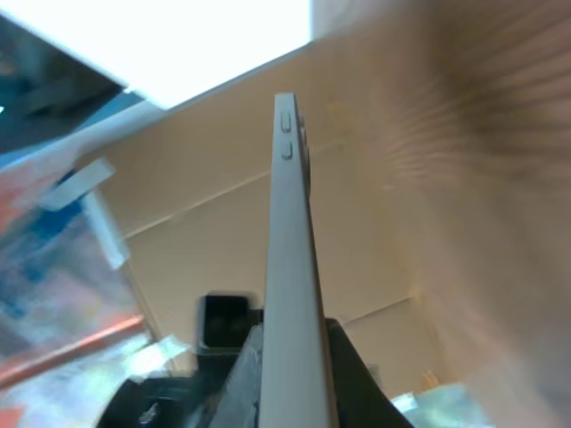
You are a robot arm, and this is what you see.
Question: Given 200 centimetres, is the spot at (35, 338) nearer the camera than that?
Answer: yes

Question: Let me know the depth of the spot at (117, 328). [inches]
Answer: 34.8 inches

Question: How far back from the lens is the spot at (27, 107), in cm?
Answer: 71.6 centimetres

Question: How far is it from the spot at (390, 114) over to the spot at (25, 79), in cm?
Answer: 59.3 centimetres

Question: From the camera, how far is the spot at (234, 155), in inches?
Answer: 33.5 inches

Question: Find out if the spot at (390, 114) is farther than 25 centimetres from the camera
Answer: yes

